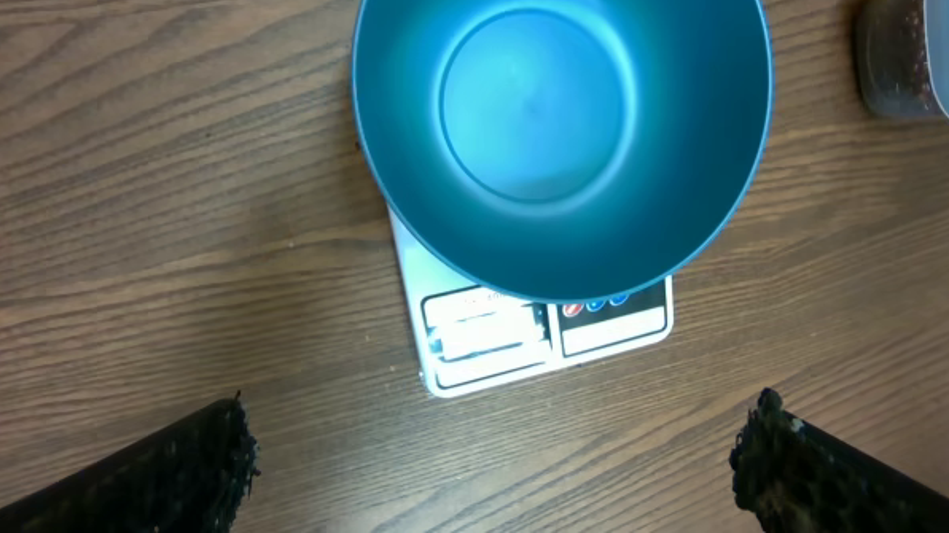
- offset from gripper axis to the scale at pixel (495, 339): 1 cm to the left / 10 cm down
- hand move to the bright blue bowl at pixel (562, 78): 3 cm to the right / 3 cm up / 20 cm forward
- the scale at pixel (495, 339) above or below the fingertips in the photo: above
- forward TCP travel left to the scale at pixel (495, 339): 16 cm
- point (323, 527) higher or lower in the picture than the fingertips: lower
